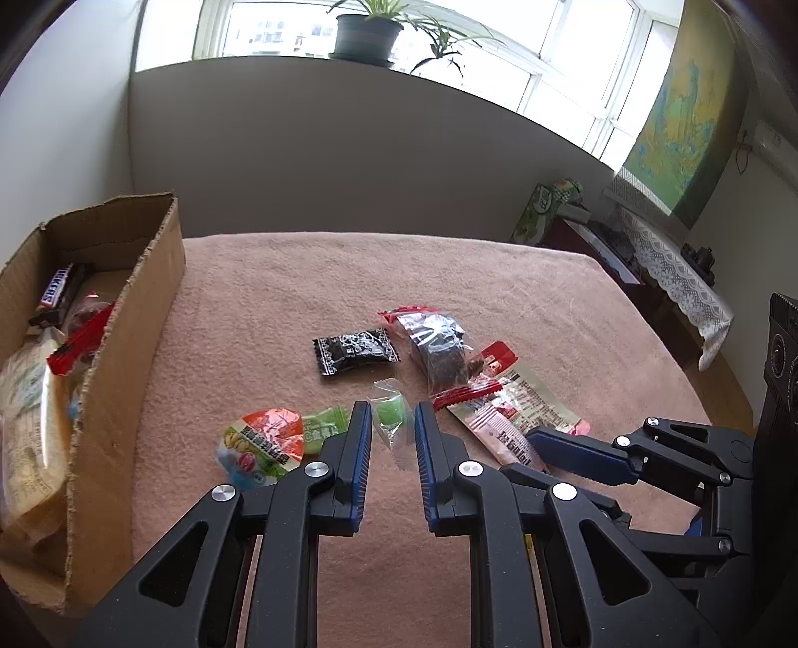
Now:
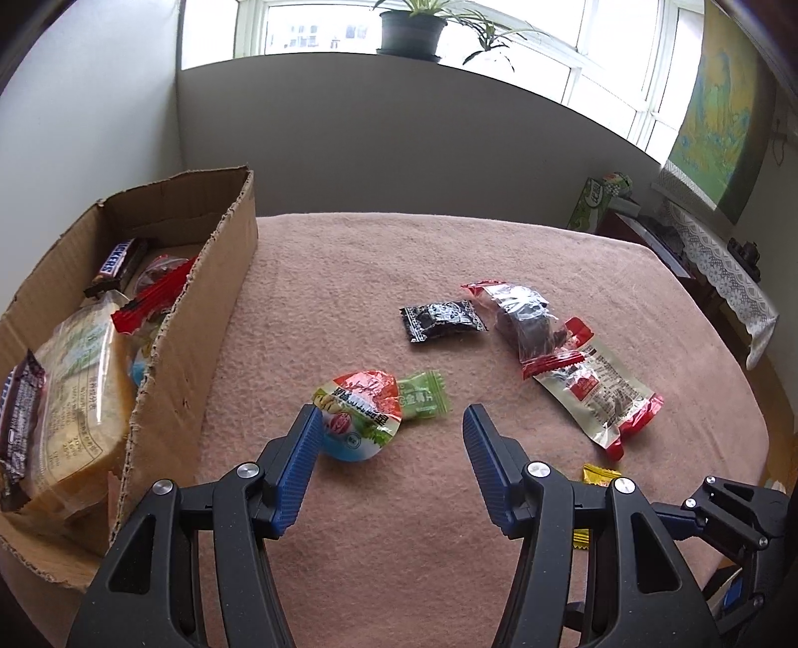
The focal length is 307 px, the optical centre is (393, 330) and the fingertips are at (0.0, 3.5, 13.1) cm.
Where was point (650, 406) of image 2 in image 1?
[574, 432]
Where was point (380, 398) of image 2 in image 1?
[283, 437]
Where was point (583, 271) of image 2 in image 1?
[516, 288]
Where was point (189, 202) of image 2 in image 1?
[121, 227]
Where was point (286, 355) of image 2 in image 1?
[204, 390]
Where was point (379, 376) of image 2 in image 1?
[284, 414]
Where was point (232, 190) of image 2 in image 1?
[159, 217]
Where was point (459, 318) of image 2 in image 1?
[370, 349]
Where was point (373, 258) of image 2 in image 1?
[292, 285]
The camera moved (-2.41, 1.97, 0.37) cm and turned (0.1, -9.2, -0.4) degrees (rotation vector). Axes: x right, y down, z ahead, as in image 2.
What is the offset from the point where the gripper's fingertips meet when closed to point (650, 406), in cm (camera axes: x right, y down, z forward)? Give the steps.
In image 1: (574, 432)
Lens distortion: large, but it mostly cancels out here
Without the rotation = (574, 432) rotated by (-0.1, 9.2, 0.4) degrees = (647, 446)
Shift in y = 446 - 406 = 40 px
Pixels from centre = 446 - 330 = 116 px
Depth = (focal length × move down - pixels from centre × move ahead) / shift = (307 × 1.97 - 116 × 0.37) / 40 = (604.79 - 42.92) / 40 = 561.87 / 40 = 14.0 cm
Right of the camera ≈ 16.5 cm
Down from the camera ≈ 4.9 cm
From the fingertips = (right, down, depth) - fingertips = (16.5, 4.9, 14.0) - (0.0, 3.5, 13.1) = (16.5, 1.4, 0.9) cm
Between the fingers? no
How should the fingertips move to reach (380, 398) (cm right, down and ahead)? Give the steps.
In image 1: (283, 437)
Lens distortion: too large to triangulate
Depth ≈ 13.3 cm
Right of the camera = (x - centre x) × depth / focal length = (380 - 393) × 13.3 / 307 = -0.6 cm
Down from the camera = (y - centre y) × depth / focal length = (398 - 330) × 13.3 / 307 = 2.9 cm
From the fingertips = (right, down, depth) - fingertips = (-0.6, 2.9, 13.3) - (0.0, 3.5, 13.1) = (-0.6, -0.6, 0.2) cm
Between the fingers? yes
